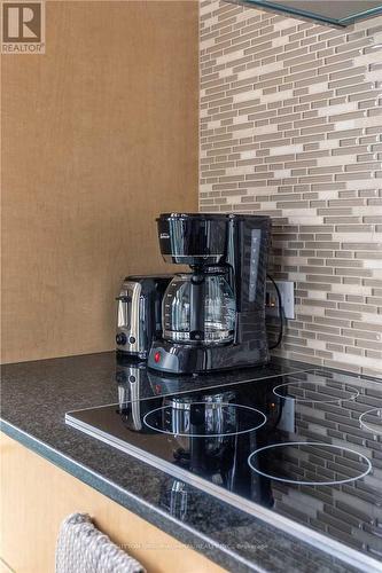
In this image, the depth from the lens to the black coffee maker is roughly 1.88 metres.
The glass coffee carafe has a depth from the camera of 1.85 metres.
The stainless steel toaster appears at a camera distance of 1.97 metres.
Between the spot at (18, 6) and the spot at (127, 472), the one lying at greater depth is the spot at (18, 6).
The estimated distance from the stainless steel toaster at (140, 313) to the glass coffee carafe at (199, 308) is 0.17 metres.
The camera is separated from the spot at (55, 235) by 1.99 metres.
